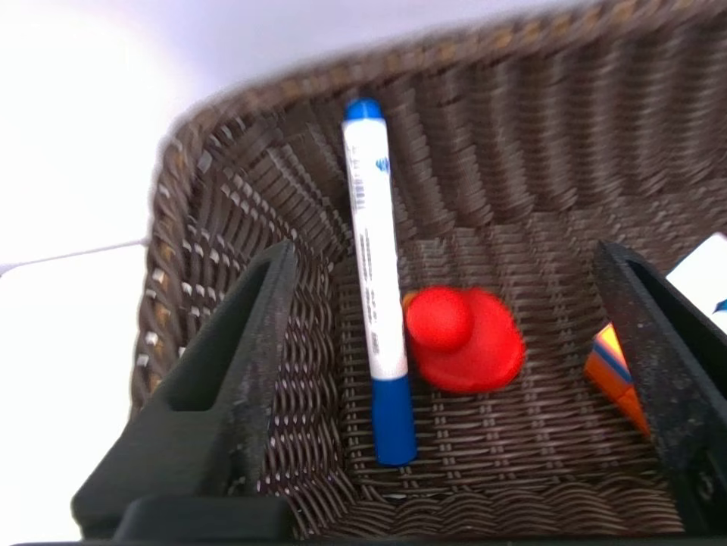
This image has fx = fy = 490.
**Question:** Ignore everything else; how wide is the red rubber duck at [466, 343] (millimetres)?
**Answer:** 46

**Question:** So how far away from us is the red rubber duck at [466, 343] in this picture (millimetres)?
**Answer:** 203

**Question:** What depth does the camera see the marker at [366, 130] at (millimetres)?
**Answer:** 183

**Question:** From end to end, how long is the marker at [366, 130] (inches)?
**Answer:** 5.8

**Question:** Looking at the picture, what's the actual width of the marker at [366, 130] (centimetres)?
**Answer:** 1.5

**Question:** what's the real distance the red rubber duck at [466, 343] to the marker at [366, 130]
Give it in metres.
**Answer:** 0.094

